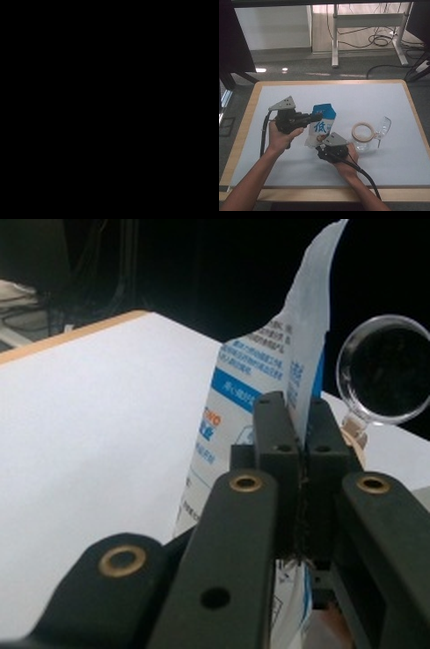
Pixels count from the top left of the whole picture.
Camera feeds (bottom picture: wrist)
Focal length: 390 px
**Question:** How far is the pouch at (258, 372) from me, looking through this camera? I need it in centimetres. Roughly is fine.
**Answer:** ~15 centimetres

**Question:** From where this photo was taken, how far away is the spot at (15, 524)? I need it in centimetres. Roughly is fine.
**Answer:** ~30 centimetres

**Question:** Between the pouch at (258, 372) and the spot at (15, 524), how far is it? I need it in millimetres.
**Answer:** ~234 millimetres

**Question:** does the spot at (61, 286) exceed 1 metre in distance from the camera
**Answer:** yep

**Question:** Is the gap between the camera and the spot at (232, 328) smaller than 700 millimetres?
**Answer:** nope

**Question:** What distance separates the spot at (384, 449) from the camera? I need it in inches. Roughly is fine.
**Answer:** ~18 inches

